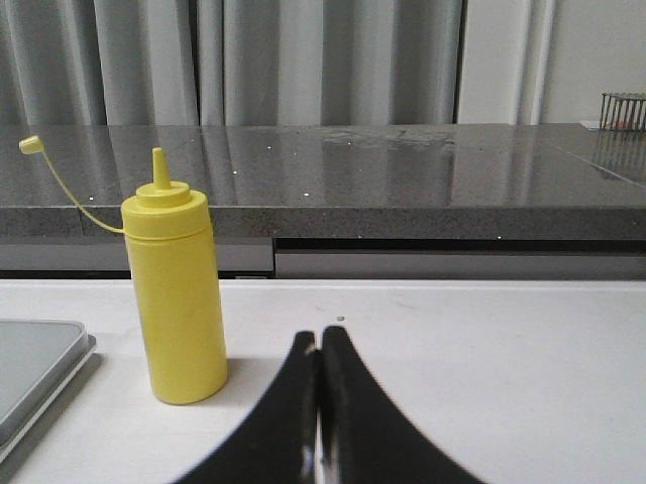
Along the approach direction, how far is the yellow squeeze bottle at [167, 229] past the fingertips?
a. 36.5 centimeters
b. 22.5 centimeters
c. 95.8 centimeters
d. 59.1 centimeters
b. 22.5 centimeters
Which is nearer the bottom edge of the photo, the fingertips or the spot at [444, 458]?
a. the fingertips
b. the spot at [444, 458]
b. the spot at [444, 458]
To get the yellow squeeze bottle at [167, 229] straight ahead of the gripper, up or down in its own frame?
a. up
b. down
b. down
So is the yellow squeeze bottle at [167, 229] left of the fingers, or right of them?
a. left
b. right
a. left
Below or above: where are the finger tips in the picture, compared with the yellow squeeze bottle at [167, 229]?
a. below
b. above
a. below
